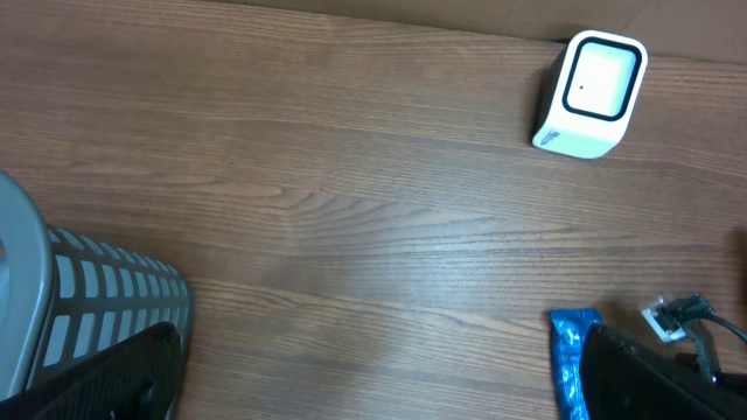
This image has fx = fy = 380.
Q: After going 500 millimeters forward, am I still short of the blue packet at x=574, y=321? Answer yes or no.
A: No.
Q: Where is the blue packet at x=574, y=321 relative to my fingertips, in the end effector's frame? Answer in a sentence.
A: Measured from the fingertips in the gripper frame, the blue packet at x=574, y=321 lies 9.0 inches right, 9.1 inches down and 10.4 inches forward.
